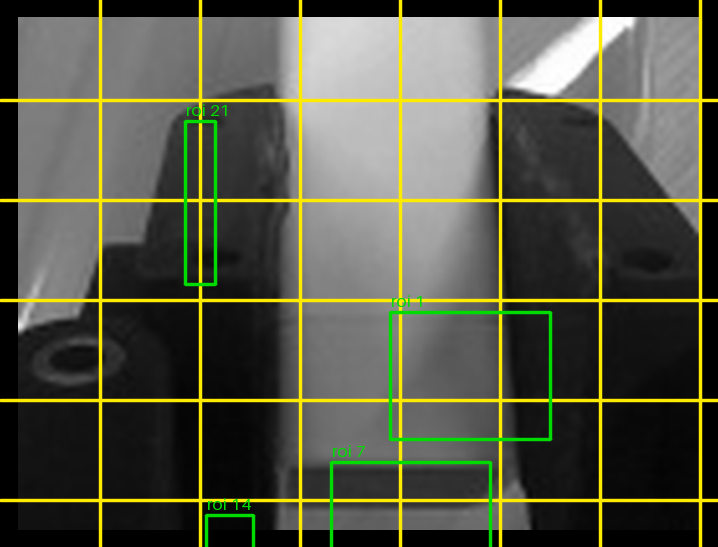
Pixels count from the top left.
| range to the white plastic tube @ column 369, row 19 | 102 millimetres. |
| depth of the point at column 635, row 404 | 80 millimetres. |
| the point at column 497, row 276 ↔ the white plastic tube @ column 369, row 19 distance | 26 millimetres. |
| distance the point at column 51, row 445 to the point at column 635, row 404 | 40 millimetres. |
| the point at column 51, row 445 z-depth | 66 millimetres. |
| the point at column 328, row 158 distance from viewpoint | 98 millimetres. |
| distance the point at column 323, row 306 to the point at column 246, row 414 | 17 millimetres. |
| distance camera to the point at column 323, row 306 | 95 millimetres. |
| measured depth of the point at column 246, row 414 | 80 millimetres. |
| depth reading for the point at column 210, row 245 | 80 millimetres. |
